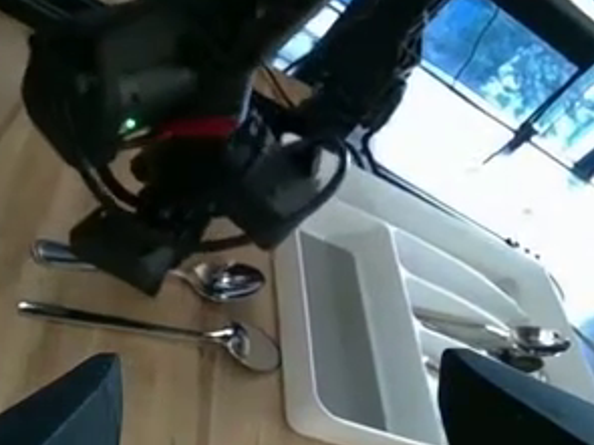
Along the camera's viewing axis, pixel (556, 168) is 162.0 inches out.
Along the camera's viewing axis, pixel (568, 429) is 3.0 inches out.
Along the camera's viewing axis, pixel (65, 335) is 15.5 inches out.
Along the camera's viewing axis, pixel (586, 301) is 126.4 inches out.
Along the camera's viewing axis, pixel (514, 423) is 3.4 inches out.
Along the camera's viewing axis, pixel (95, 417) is 3.3 inches out.
